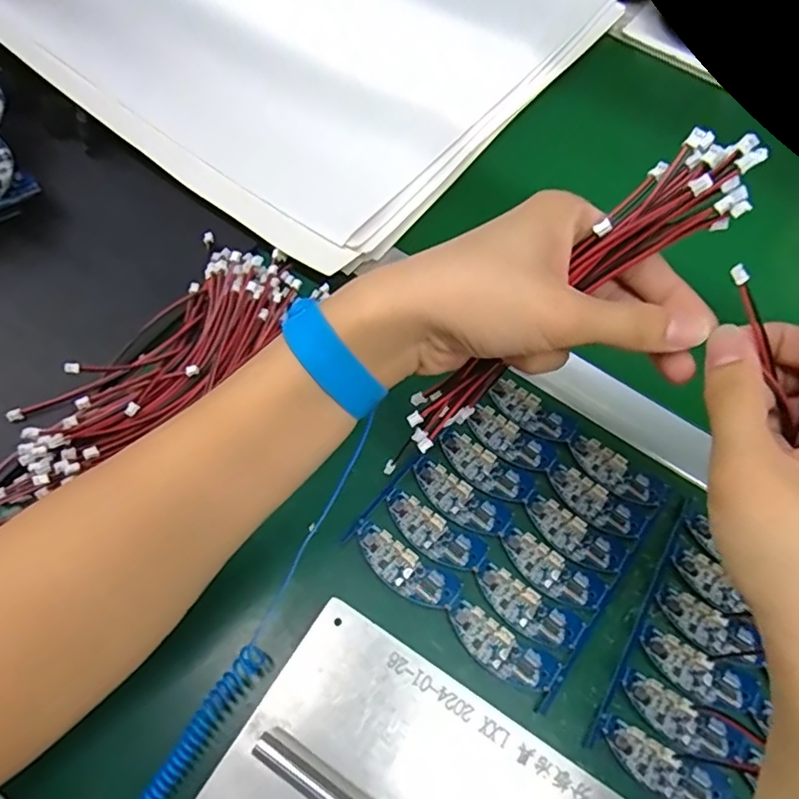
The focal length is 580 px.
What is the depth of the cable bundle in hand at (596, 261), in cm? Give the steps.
Opposite edges: (390, 473), (753, 132)
True size ≈ 23.2 cm
Apparent size = √((753 − 390)² + (473 − 132)²) = 498 px
Depth = focal length × true size / apparent size = 580 × 23.2 / 498 = 27.0 cm
